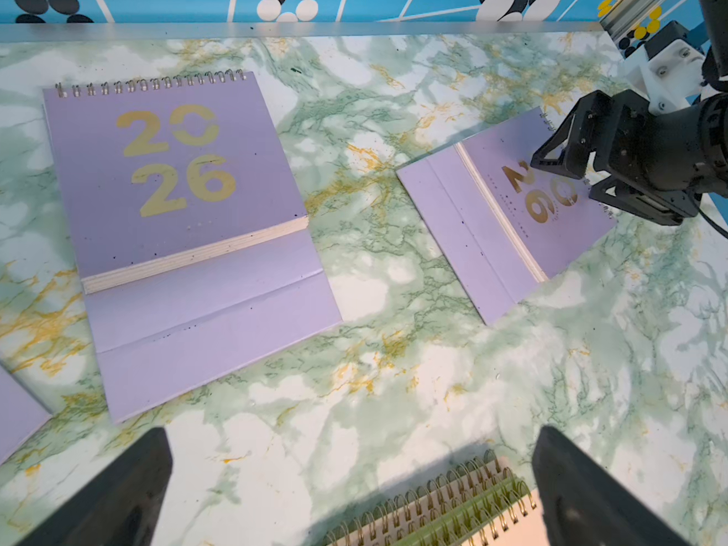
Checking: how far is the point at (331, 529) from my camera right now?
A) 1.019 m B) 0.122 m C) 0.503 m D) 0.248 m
D) 0.248 m
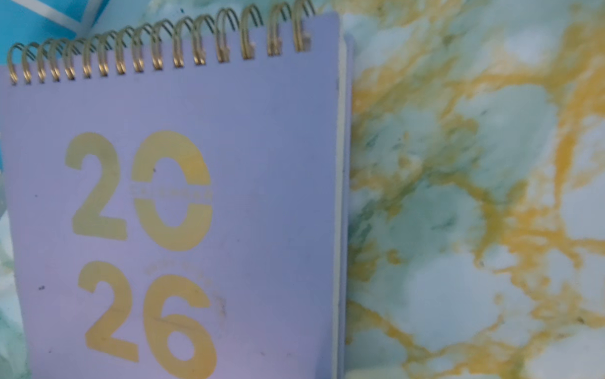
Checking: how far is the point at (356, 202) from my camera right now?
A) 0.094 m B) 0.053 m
A) 0.094 m
